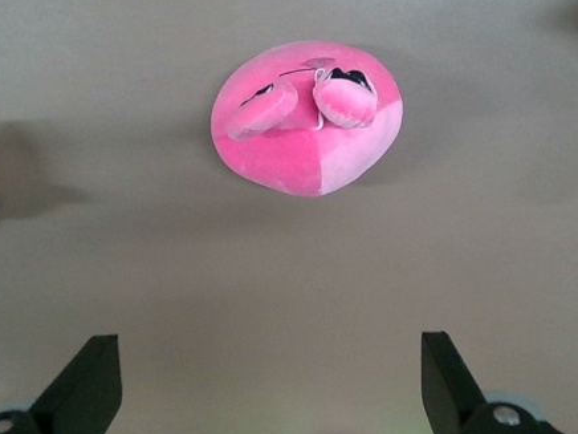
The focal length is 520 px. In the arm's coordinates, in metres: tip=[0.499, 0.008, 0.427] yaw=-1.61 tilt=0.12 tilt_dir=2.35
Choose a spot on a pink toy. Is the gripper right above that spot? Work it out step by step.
Pink toy: pixel (306, 114)
Going straight down, the gripper lands at: (317, 156)
Error right in the picture: about -0.008 m
Error up in the picture: about 0.039 m
Picture right, in the arm's axes = (cos(yaw), sin(yaw)) = (cos(-1.61), sin(-1.61)) = (-0.039, -0.999)
Picture up, in the arm's axes = (-sin(yaw), cos(yaw)) = (0.999, -0.039)
Move = error right * picture right + error up * picture up = -0.008 * (-0.039, -0.999) + 0.039 * (0.999, -0.039) = (0.039, 0.006) m
Goal = tip + move = (0.499, 0.008) + (0.039, 0.006) = (0.538, 0.014) m
Length of the move = sqrt(0.039^2 + 0.006^2) = 0.039 m
Lined up (within 0.02 m)? 0.039 >= 0.02, so no
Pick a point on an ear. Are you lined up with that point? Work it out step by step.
Ear: pixel (273, 101)
Going straight down, the gripper lands at: (317, 156)
Error right in the picture: about -0.029 m
Error up in the picture: about 0.054 m
Picture right, in the arm's axes = (cos(yaw), sin(yaw)) = (cos(-1.61), sin(-1.61)) = (-0.039, -0.999)
Picture up, in the arm's axes = (-sin(yaw), cos(yaw)) = (0.999, -0.039)
Move = error right * picture right + error up * picture up = -0.029 * (-0.039, -0.999) + 0.054 * (0.999, -0.039) = (0.055, 0.027) m
Goal = tip + move = (0.499, 0.008) + (0.055, 0.027) = (0.554, 0.035) m
Length of the move = sqrt(0.055^2 + 0.027^2) = 0.061 m
Lined up (within 0.02 m)? 0.061 >= 0.02, so no
